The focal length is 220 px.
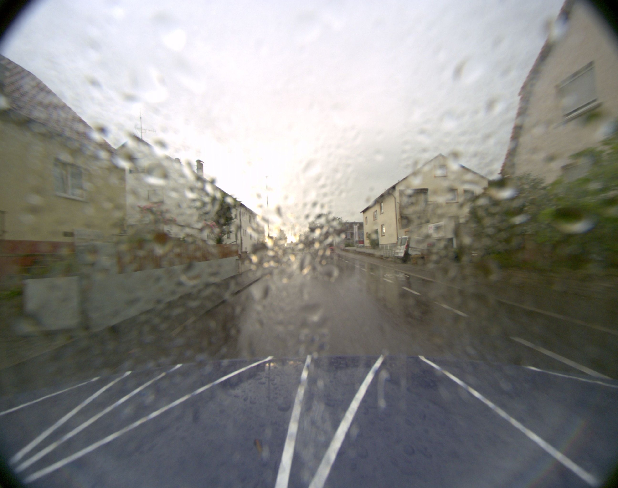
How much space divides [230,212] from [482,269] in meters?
11.0

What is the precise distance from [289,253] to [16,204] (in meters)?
33.7

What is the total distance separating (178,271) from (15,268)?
12.1ft

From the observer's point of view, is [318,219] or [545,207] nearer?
[545,207]

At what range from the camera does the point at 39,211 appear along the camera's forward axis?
700cm

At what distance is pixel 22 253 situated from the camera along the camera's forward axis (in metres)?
6.53

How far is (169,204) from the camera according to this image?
17759mm

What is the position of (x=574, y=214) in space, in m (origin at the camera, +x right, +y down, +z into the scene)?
(5.73, -0.70, 4.70)

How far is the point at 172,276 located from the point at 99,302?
2166mm

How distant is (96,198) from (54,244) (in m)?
2.41

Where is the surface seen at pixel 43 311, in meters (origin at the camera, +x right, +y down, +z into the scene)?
(-4.70, 1.14, 3.82)

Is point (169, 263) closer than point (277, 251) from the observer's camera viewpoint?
Yes

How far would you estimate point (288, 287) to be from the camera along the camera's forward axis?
8.59 metres

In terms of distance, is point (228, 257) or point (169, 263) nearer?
point (169, 263)

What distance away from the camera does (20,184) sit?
258 inches

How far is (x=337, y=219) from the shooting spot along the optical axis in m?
62.8

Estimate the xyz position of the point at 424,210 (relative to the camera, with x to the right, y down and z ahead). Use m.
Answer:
(11.36, -3.56, 21.67)

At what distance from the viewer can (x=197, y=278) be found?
7.50 meters

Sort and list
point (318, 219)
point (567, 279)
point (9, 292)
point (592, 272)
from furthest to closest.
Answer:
point (318, 219) > point (592, 272) > point (567, 279) > point (9, 292)

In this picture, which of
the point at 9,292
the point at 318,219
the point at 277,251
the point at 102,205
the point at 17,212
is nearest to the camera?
the point at 9,292

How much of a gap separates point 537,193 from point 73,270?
12712 millimetres

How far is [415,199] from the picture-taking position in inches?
948

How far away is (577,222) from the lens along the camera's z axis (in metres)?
4.65
